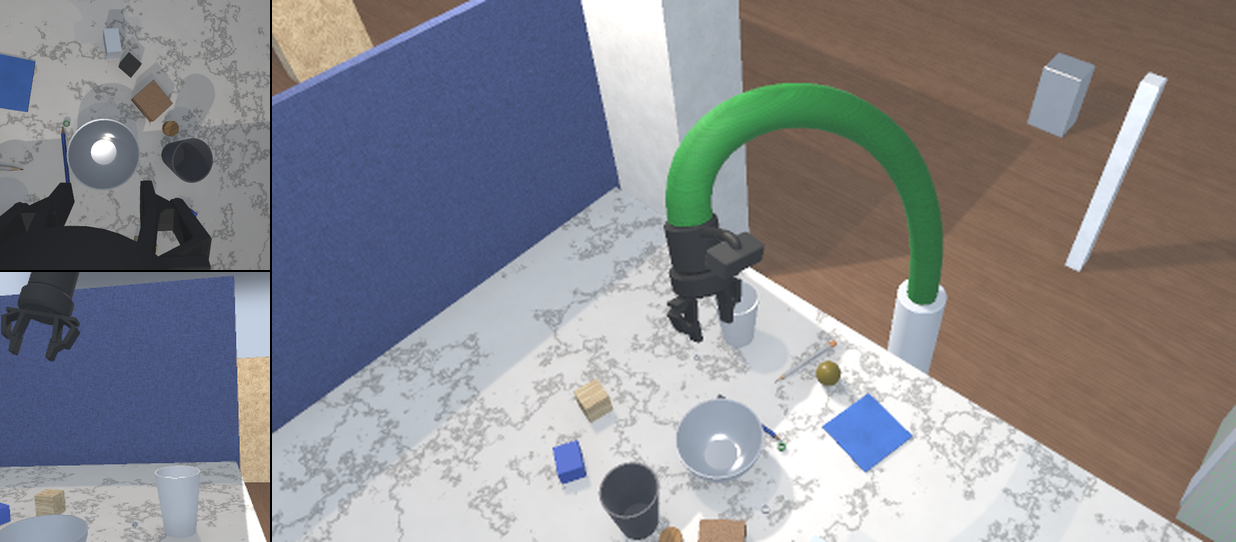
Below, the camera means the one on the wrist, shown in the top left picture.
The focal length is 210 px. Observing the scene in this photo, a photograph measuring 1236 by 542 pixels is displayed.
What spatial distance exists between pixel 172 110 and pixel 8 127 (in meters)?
0.35

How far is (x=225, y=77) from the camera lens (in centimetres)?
51.7

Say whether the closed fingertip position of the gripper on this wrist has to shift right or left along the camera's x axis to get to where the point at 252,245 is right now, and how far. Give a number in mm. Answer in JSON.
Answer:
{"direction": "right", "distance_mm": 330}

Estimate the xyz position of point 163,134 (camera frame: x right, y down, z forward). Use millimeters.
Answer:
(69, -2, 490)

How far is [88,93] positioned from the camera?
458 mm

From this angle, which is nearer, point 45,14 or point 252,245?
point 45,14

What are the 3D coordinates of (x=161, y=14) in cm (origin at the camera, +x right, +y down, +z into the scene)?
(6.2, -28.0, 48.5)

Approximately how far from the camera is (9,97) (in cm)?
42.9

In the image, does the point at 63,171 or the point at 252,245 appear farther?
the point at 252,245

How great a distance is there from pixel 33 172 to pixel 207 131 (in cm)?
40.0

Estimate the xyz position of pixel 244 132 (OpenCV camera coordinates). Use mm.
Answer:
(286, -6, 529)

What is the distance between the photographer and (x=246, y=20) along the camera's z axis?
526 millimetres

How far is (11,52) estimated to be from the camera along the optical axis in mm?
431

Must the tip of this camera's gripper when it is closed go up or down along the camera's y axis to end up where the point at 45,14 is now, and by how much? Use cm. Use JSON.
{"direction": "up", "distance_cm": 28.5}

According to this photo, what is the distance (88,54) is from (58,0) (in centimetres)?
12.1

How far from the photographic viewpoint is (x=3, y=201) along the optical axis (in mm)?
433

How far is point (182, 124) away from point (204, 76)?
132 mm

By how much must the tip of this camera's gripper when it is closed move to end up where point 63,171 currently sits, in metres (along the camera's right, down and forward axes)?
(-0.130, 0.036, 0.301)

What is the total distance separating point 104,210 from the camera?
468mm

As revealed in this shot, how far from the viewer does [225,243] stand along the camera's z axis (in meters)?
0.52

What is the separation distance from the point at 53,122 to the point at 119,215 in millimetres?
248

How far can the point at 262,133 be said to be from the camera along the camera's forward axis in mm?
538

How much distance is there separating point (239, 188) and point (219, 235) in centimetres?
13.1
